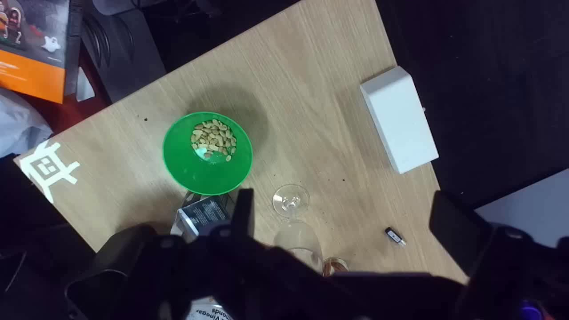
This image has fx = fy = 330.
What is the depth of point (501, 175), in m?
1.428
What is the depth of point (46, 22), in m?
0.648
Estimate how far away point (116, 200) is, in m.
0.656
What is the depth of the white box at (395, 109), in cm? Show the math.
Physical size ≈ 17.8 cm
Edge pixels: (381, 73), (418, 166)
Apparent size = √((418 − 381)² + (166 − 73)²) = 100 px
Depth = focal length × physical size / apparent size = 330 × 17.8 / 100 = 58.7 cm
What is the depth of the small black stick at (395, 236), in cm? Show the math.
Physical size ≈ 5.7 cm
Edge pixels: (386, 228), (405, 245)
Apparent size = √((405 − 386)² + (245 − 228)²) = 25 px
Depth = focal length × physical size / apparent size = 330 × 5.7 / 25 = 75.2 cm
